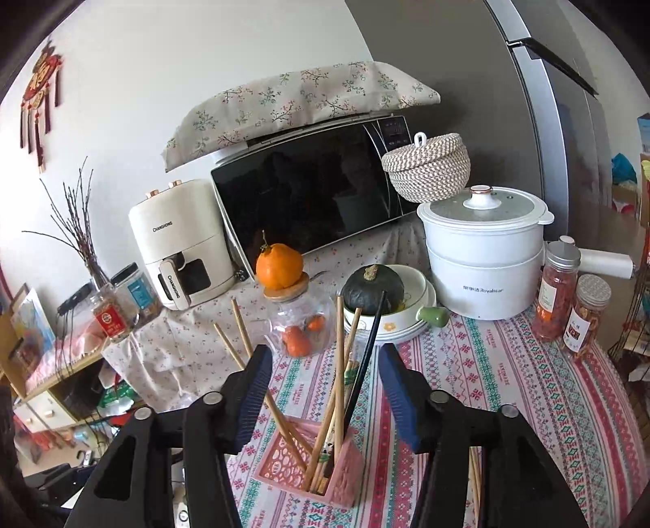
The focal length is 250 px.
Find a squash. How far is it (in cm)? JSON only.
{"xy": [362, 290], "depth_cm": 38.3}
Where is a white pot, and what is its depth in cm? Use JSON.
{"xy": [475, 292], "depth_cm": 33.2}
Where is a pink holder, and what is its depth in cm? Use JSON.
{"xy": [276, 470], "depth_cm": 19.2}
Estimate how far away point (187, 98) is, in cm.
53.8
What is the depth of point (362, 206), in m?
0.530
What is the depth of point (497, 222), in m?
0.266
